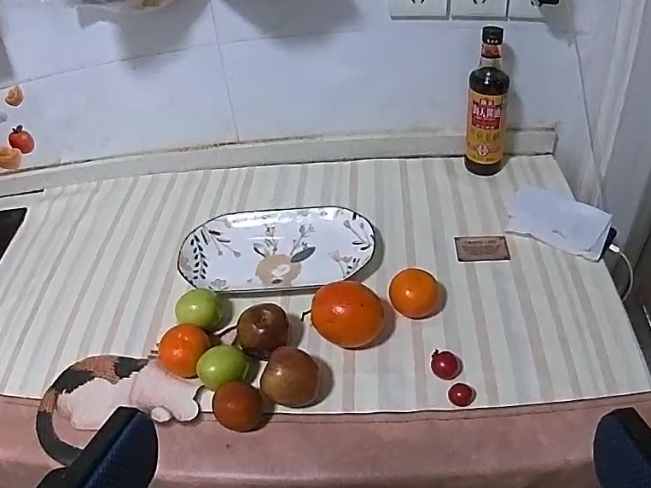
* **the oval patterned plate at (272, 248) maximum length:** 0.279 m
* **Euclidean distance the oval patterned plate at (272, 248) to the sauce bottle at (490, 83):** 0.401 m
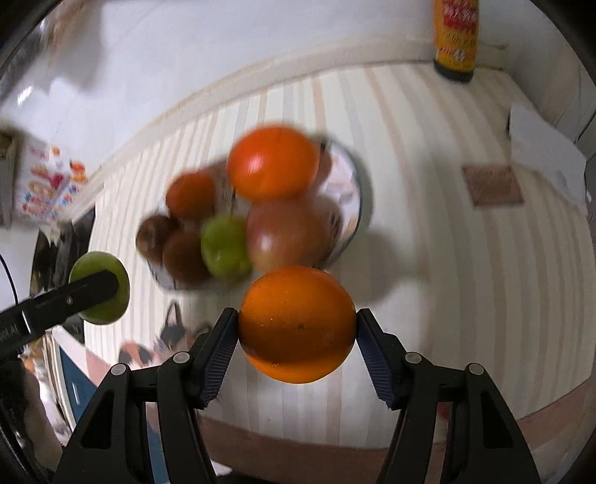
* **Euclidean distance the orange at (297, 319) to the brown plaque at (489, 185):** 0.228 m
